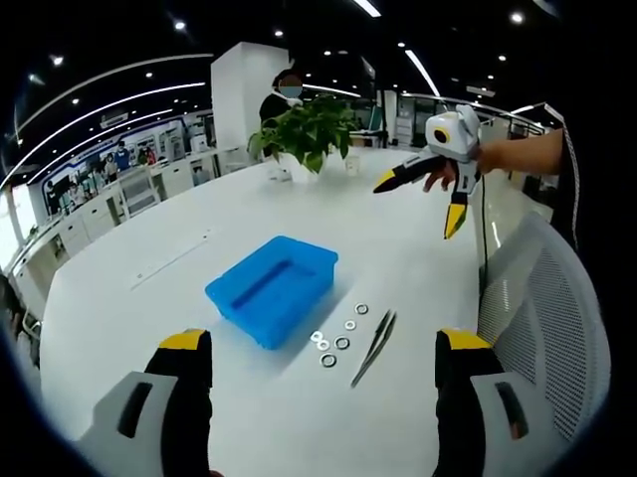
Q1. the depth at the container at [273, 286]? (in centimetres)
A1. Approximately 32.3 cm.

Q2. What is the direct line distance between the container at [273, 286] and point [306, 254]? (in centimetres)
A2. My estimate is 7.5 cm.

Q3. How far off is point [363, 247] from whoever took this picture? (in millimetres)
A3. The camera is 413 mm from point [363, 247].

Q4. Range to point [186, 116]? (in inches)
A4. I'd say 141.0 in.

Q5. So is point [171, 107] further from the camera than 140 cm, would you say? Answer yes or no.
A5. Yes

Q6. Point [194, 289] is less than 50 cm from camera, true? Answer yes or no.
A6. Yes

